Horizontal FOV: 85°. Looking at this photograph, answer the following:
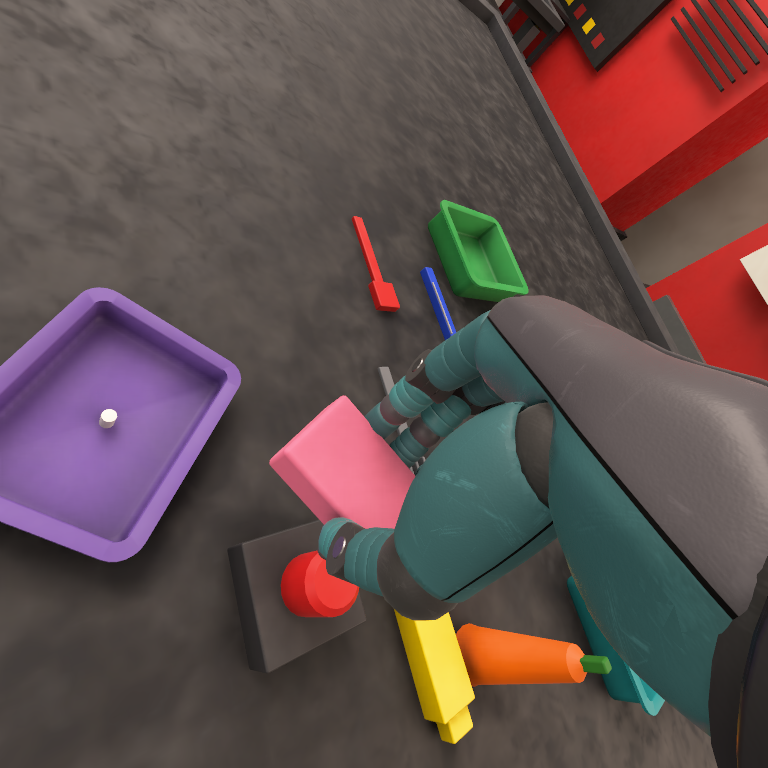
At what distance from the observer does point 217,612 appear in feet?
1.05

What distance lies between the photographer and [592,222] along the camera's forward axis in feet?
4.46

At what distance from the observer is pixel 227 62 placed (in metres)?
0.59

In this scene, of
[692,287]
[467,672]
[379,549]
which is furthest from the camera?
[692,287]

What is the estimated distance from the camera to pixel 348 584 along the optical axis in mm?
306

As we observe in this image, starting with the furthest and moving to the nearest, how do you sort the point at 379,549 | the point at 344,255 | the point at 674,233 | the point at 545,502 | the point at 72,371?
the point at 674,233 → the point at 344,255 → the point at 72,371 → the point at 379,549 → the point at 545,502

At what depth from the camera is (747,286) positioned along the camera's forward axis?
250.0 cm

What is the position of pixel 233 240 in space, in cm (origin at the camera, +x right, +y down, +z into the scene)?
(-16.8, -16.0, 47.0)

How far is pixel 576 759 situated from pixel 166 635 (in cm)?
47.3

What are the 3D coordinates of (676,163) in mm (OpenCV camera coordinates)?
(2108, -1589, 3029)

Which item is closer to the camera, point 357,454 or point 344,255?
point 357,454

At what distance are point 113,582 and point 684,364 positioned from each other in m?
0.35

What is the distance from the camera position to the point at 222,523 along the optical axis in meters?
0.35

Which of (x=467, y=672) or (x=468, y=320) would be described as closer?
(x=467, y=672)

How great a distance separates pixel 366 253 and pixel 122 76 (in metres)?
0.33

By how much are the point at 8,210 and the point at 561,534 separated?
18.29 inches

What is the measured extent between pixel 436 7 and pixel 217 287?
1425 mm

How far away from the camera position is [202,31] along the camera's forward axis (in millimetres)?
582

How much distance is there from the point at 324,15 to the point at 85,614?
103.6cm

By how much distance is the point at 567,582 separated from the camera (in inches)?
22.63

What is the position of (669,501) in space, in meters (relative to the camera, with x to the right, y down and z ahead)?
(0.036, 0.015, 0.053)

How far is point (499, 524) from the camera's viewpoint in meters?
0.08

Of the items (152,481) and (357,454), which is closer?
(357,454)
